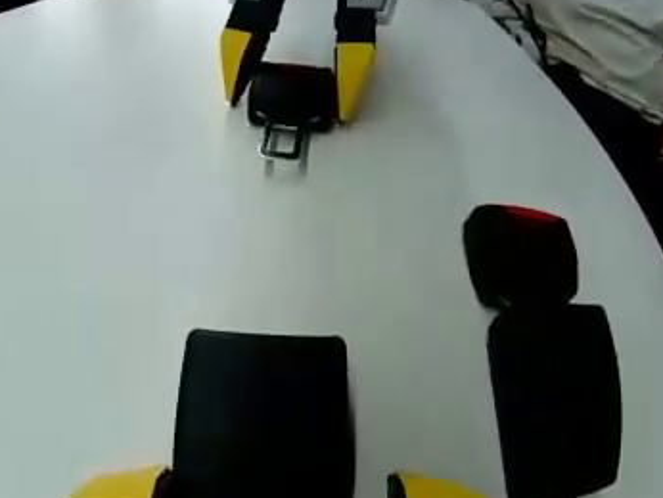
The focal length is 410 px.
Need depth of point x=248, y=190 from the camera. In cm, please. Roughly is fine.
Somewhere near 20 centimetres.
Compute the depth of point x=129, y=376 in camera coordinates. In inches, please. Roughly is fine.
Close to 5 inches.
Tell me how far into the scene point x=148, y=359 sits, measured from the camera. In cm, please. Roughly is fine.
Point x=148, y=359 sits about 14 centimetres away.
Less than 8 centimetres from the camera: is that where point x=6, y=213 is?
no
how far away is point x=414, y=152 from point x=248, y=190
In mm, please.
Roughly 104 millimetres.
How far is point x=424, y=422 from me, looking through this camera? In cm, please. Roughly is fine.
That's 14 centimetres.
